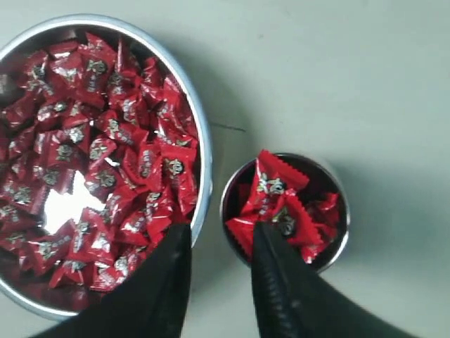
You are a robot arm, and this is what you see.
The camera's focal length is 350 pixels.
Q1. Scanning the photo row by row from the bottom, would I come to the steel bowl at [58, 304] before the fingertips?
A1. yes

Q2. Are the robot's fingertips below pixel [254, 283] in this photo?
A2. no

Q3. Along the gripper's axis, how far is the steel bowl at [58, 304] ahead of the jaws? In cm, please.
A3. 11.1

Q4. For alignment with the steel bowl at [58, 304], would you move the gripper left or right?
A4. left

